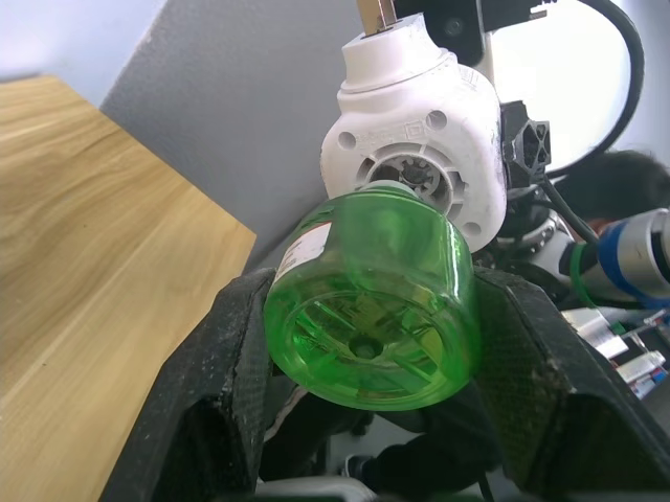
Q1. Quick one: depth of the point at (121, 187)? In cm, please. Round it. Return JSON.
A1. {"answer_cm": 42}

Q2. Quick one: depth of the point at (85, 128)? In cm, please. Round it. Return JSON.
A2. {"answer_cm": 45}

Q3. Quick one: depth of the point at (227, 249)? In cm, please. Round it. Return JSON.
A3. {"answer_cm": 48}

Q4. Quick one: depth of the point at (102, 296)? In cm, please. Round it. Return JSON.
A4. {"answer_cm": 31}

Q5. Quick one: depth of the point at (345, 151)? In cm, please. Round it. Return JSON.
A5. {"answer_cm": 13}

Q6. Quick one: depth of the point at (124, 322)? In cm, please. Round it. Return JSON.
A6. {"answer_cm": 31}

